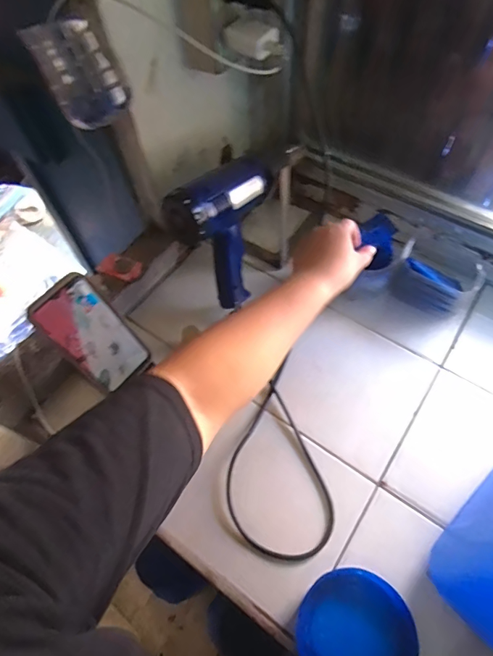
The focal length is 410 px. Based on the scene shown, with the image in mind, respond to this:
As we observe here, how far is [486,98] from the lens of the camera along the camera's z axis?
59.6 centimetres

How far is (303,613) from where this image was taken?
1.458 ft

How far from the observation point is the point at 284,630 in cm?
44.6

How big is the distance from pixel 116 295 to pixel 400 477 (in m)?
0.469

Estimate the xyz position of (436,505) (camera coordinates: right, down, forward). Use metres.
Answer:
(0.227, 0.213, 0.489)

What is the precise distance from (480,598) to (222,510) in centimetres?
27.7

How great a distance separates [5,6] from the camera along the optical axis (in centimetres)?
68.7

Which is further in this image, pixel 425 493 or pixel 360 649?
pixel 425 493

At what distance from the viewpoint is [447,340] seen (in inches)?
24.09

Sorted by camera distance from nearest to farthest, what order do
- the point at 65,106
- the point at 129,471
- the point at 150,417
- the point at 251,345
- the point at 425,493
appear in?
the point at 129,471 → the point at 150,417 → the point at 251,345 → the point at 65,106 → the point at 425,493

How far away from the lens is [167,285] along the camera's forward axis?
0.684 meters

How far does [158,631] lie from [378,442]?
91.9cm

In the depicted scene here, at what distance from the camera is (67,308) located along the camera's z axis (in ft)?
1.488

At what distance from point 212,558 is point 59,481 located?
33.6cm

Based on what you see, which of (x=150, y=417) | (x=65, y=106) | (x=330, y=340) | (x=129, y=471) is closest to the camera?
(x=129, y=471)

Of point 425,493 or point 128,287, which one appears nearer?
point 425,493

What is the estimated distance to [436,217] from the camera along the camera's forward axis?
0.641 m

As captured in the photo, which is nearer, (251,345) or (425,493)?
(251,345)

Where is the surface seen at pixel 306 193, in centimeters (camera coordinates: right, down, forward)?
(11.0, -24.8, 75.3)

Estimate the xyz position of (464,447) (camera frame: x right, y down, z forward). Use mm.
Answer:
(277, 152, 519)

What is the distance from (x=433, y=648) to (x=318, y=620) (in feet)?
0.399

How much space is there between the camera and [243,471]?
52.2cm

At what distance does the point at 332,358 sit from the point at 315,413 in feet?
0.289
